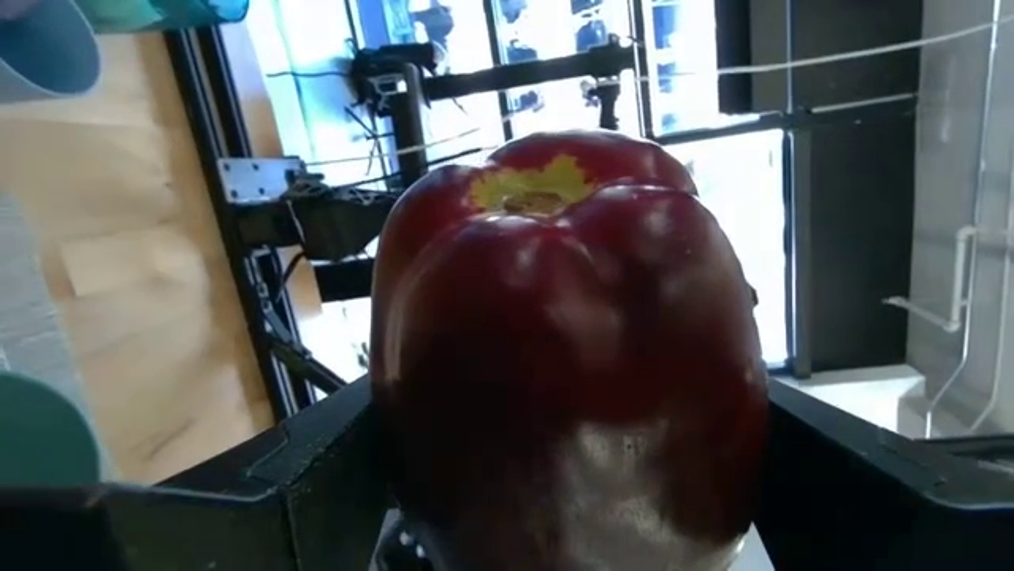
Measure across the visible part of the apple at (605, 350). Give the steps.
Real size ≈ 6.2 cm
Edges: (371, 350), (761, 350)
Size in pixels = 761 − 371 = 390 px
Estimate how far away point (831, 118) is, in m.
2.993
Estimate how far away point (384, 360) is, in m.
0.083
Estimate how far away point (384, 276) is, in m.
0.087
